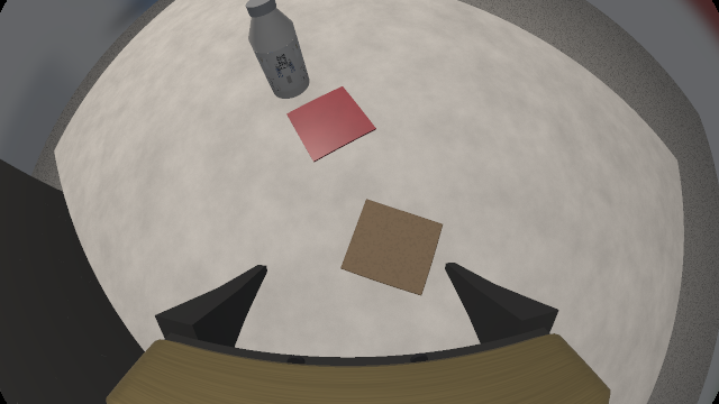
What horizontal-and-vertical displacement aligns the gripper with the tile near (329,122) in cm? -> left 3.0; up 9.9
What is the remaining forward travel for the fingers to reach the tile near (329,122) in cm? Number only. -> 16.8
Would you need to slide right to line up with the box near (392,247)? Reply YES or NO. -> YES
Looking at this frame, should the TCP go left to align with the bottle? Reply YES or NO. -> YES
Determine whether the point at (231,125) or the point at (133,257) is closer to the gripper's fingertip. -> point at (231,125)
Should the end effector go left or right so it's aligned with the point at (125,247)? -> left
